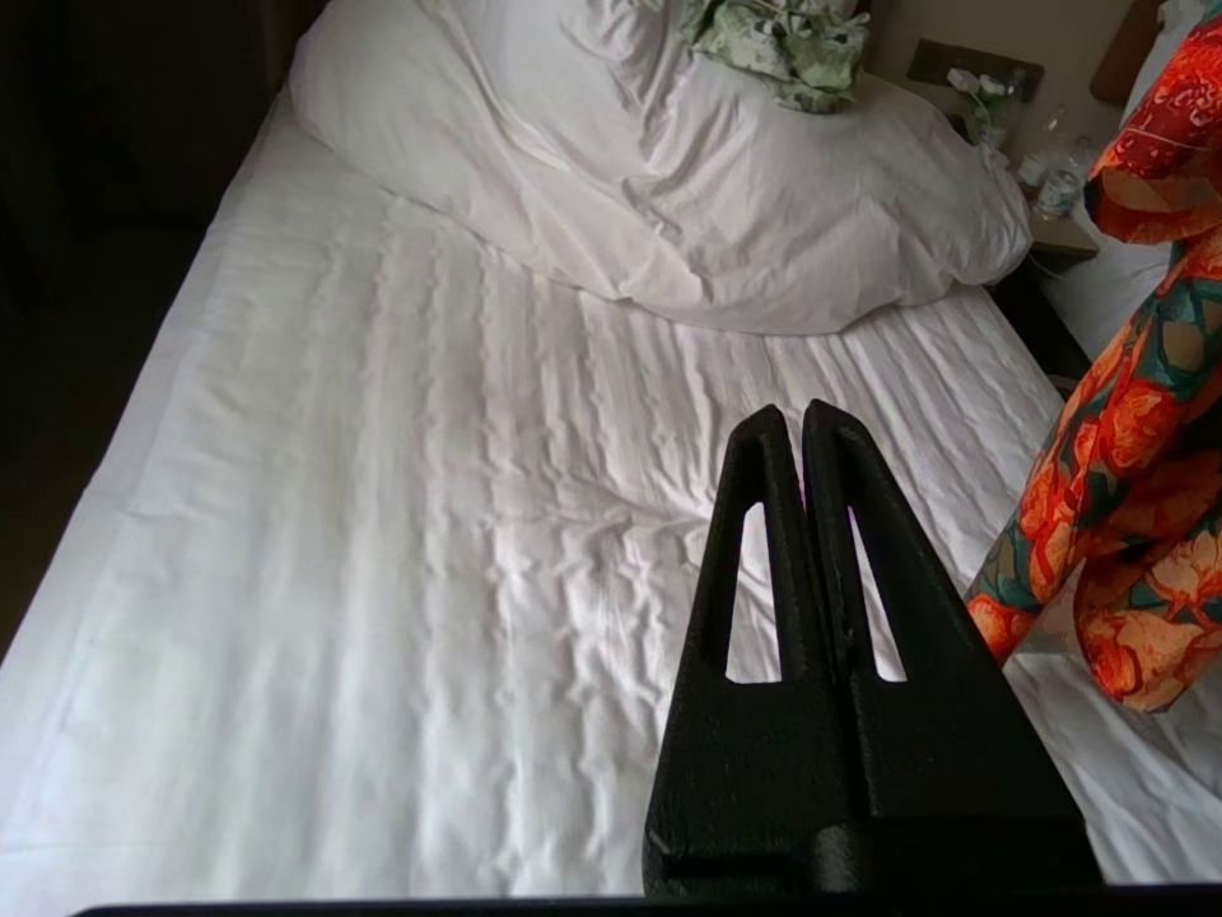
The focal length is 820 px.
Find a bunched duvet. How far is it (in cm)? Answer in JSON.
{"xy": [672, 164], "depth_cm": 104.1}
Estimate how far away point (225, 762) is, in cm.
56.6
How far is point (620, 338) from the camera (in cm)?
106.9
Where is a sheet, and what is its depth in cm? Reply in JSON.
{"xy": [415, 508], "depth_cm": 78.3}
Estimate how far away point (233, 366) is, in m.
0.85
